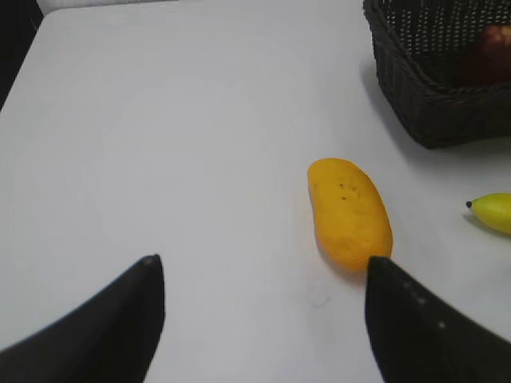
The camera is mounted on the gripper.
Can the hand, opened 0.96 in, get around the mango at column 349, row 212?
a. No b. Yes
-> a
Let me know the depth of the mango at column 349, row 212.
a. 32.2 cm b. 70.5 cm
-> a
